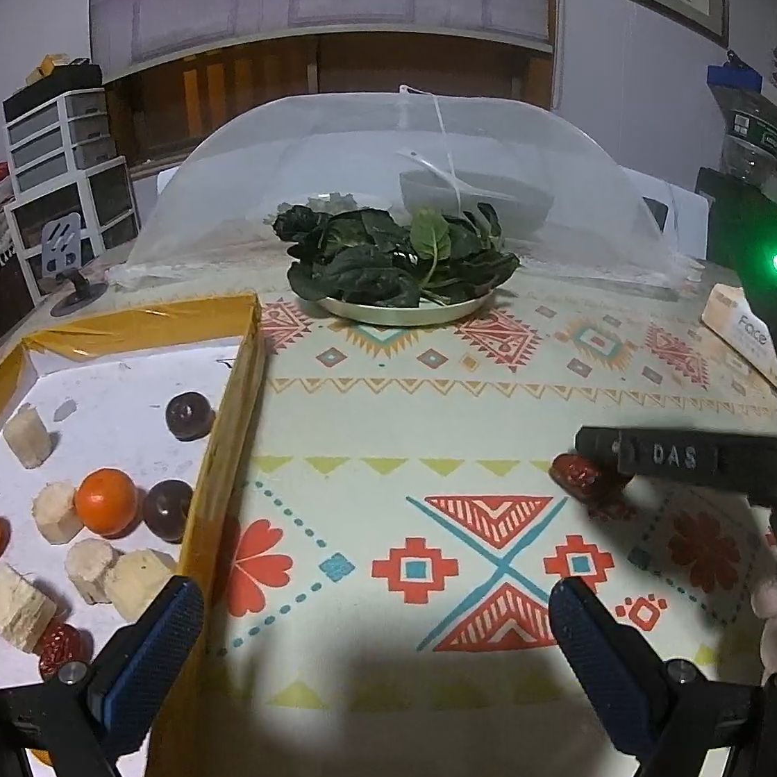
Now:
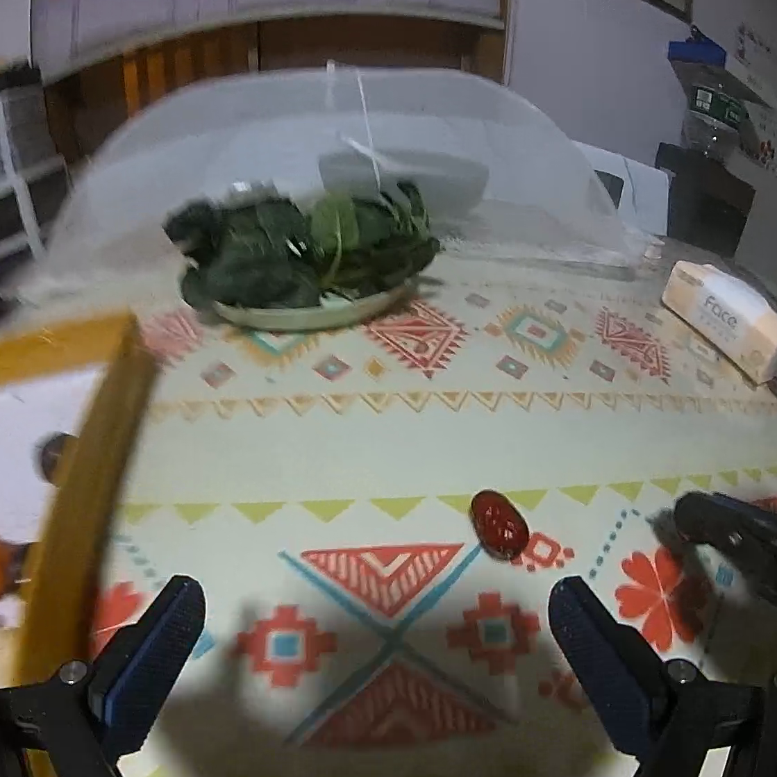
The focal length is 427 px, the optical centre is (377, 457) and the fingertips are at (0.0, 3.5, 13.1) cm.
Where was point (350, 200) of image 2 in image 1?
[442, 217]
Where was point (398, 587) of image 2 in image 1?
[504, 527]
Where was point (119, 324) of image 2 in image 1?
[243, 304]
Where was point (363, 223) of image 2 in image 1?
[455, 238]
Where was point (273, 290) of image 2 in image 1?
[381, 290]
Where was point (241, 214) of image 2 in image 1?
[343, 220]
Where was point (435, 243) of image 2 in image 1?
[515, 260]
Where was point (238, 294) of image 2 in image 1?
[348, 290]
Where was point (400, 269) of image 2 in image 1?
[487, 280]
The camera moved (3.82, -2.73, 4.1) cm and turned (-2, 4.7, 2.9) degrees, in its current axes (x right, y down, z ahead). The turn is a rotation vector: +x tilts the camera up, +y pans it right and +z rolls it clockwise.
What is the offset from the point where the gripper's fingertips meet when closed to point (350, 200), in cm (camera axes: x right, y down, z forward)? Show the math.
In image 1: (442, 217)
Lens distortion: too large to triangulate
Depth by eye ≈ 27.0 cm
Right of the camera ≈ -2.0 cm
Down from the camera ≈ -18.7 cm
From the fingertips = (right, down, depth) − fingertips = (-2.0, -18.7, 27.0) − (0.0, 3.5, 13.1) = (-2.0, -22.2, 13.9) cm
Would the fingertips close on that exact spot? no
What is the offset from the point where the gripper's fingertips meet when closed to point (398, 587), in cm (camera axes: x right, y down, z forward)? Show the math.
In image 1: (504, 527)
Lens distortion: small
With the camera's turn undone = (504, 527) rotated by (2, -4.7, -2.9) degrees = (469, 505)
Parallax in y = 505 − 587 = -82 px
Pixels from centre = 505 − 457 = 48 px
Depth = (focal length × move down − pixels from centre × move ahead) / parallax = (427 × (-2.73) − 48 × 4.1) / (-82) = (-1165.71 − 196.8) / (-82) = -1362.51 / (-82) = 16.6 cm
Right of the camera ≈ 0.8 cm
Down from the camera ≈ 5.3 cm
From the fingertips = (right, down, depth) − fingertips = (0.8, 5.3, 16.6) − (0.0, 3.5, 13.1) = (0.8, 1.8, 3.5) cm
Would the fingertips close on that exact spot? no
